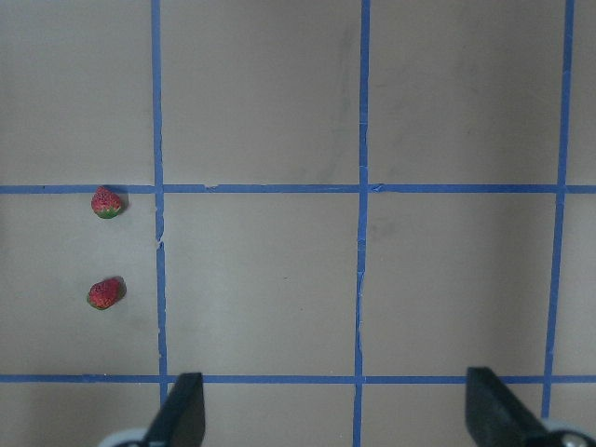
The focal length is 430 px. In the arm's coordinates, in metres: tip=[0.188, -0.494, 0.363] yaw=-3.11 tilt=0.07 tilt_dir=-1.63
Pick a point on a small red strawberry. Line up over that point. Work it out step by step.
Small red strawberry: at (106, 204)
Going straight down, the gripper lands at: (311, 262)
Gap right in the picture ≈ -0.234 m
Gap up in the picture ≈ 0.076 m
Picture right, in the arm's axes = (cos(yaw), sin(yaw)) = (cos(-3.11), sin(-3.11)) = (-1.000, -0.032)
Picture up, in the arm's axes = (-sin(yaw), cos(yaw)) = (0.032, -1.000)
Move = gap right × picture right + gap up × picture up = -0.234 × (-1.000, -0.032) + 0.076 × (0.032, -1.000) = (0.236, -0.069) m
New position = tip + move = (0.188, -0.494) + (0.236, -0.069) = (0.424, -0.563) m
Distance to move = √(0.236² + (-0.069)²) = 0.246 m
Lined up before moving (within 0.02 m)? 0.246 ≥ 0.02, so no
